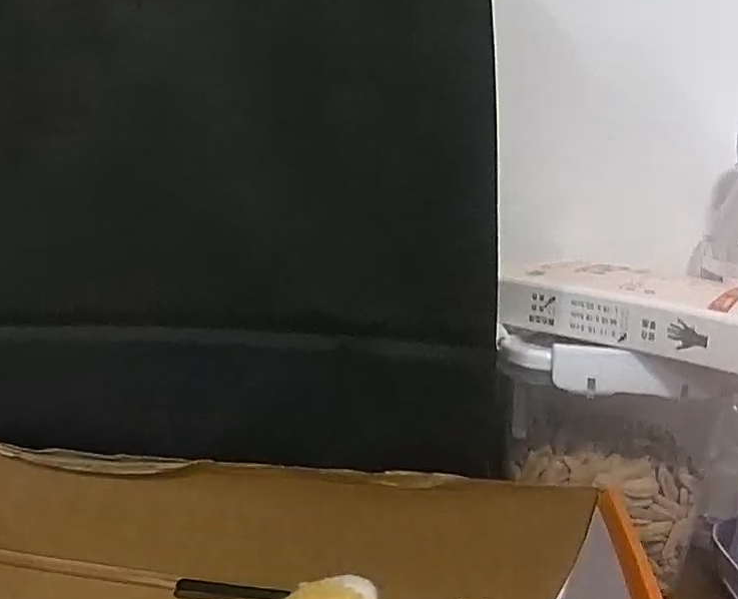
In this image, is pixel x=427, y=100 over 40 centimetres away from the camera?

No.

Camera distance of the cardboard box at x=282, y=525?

31.4 centimetres.

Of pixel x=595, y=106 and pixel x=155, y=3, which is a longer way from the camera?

Pixel x=595, y=106.

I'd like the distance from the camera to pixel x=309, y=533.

31.2 centimetres.

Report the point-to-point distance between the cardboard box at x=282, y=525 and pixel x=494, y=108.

19.5 centimetres.

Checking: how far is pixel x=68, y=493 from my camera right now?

32.4 centimetres.

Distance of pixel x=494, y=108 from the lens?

27.3 centimetres.

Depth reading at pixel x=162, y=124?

30.2 centimetres.

